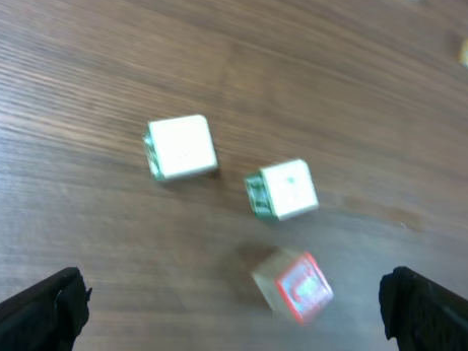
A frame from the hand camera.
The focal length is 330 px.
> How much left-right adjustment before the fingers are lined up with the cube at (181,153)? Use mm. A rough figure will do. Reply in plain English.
30 mm to the left, roughly.
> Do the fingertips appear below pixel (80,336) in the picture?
No.
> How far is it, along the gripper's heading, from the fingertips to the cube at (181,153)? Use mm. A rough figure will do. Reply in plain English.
90 mm more.
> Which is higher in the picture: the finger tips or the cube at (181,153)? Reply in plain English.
The cube at (181,153) is higher in the picture.
